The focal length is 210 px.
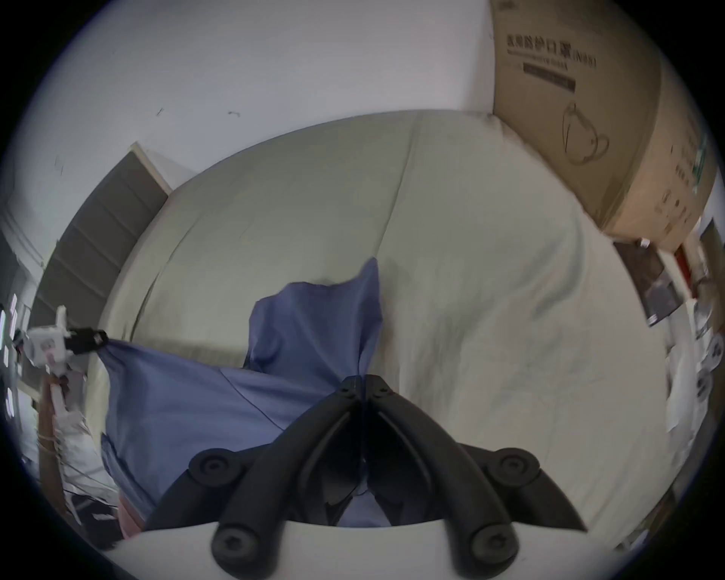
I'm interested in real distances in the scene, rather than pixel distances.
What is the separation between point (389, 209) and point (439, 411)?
0.838ft

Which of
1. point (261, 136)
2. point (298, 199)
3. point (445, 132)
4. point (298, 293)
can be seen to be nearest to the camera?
point (298, 293)

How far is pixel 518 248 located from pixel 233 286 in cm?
38.8

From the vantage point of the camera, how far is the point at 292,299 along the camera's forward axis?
220 millimetres

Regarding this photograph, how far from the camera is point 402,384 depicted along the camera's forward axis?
17.6 centimetres

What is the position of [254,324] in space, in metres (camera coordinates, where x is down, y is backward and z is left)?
(0.039, -0.224, 0.124)

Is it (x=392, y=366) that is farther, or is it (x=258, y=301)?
(x=258, y=301)

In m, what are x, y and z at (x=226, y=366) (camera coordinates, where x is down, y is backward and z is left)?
(0.092, -0.215, 0.163)

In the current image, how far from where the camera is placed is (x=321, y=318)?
0.206 meters

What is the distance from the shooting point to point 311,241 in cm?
28.4

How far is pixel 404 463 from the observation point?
2.22 inches

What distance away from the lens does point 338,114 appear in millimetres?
572

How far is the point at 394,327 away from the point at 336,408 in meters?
0.135

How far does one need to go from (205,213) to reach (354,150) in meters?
0.397

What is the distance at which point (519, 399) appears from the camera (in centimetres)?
14.6

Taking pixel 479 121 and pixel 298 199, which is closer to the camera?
pixel 298 199

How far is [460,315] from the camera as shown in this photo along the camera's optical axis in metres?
0.196

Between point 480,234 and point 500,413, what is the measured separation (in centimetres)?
20.5

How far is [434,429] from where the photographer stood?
2.43 inches

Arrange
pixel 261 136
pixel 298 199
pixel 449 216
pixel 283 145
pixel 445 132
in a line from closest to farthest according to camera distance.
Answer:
pixel 449 216 → pixel 298 199 → pixel 445 132 → pixel 283 145 → pixel 261 136

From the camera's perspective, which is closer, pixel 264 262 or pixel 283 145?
pixel 264 262

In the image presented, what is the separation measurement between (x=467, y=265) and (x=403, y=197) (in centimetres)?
14.4

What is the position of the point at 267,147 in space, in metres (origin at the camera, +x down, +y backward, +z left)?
(-0.483, -0.575, 0.321)
